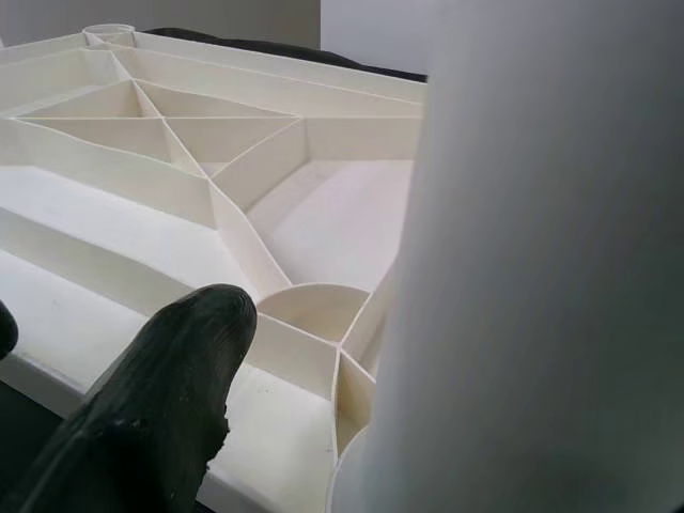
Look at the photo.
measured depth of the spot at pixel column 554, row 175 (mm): 74
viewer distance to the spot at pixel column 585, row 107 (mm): 70
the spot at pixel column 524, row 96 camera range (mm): 80
